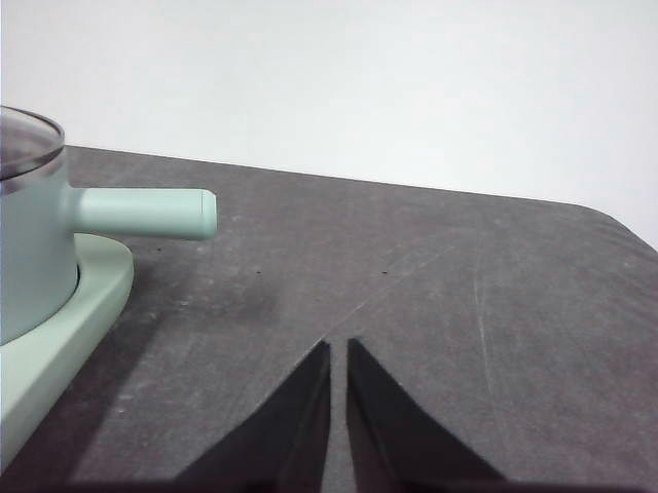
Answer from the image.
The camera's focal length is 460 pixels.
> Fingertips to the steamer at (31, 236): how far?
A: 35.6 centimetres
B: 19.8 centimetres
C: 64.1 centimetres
B: 19.8 centimetres
